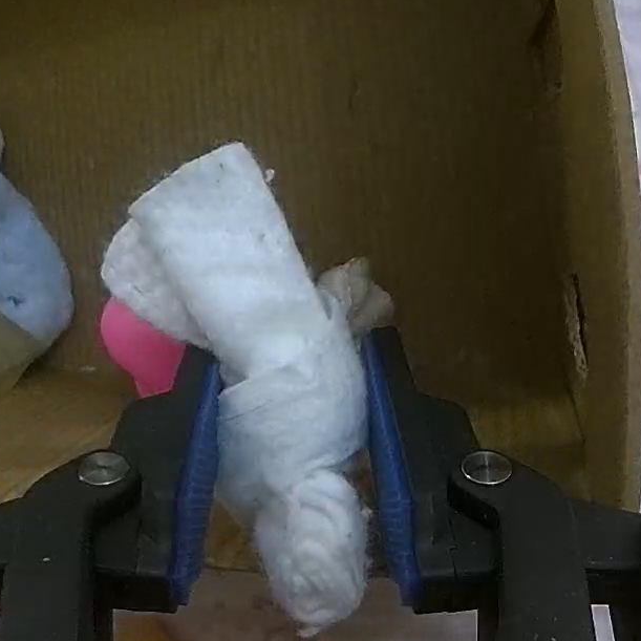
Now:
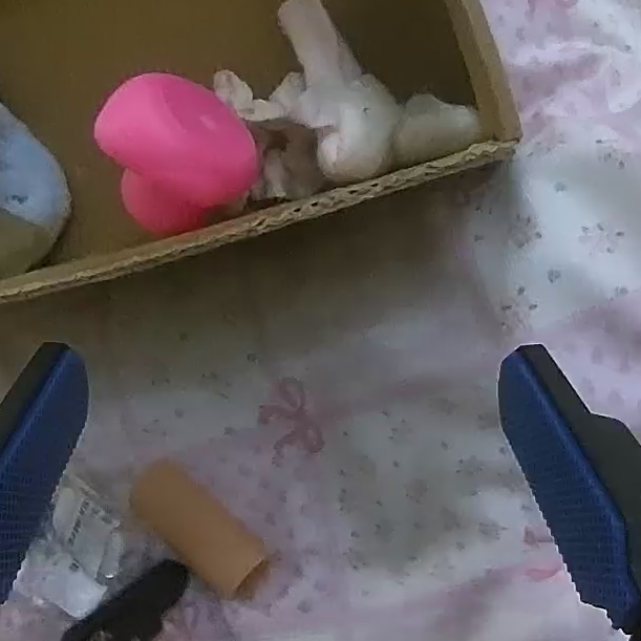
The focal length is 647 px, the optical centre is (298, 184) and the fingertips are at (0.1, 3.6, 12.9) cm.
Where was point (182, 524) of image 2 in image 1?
out of view
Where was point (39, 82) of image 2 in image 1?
[52, 155]
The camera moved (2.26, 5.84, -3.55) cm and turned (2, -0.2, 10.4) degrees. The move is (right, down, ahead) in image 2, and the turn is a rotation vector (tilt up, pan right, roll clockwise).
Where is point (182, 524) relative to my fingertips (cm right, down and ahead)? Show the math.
Match in image 1: out of view, so can't triangulate
Estimated depth ≈ 18.3 cm
Right of the camera ≈ -3.7 cm
Down from the camera ≈ 10.8 cm
Offset = (right, down, depth) − fingertips = (-3.7, 10.8, 18.3) − (0.1, 3.6, 12.9) = (-3.8, 7.2, 5.4) cm
If I closed now, would that point be between the fingertips? no
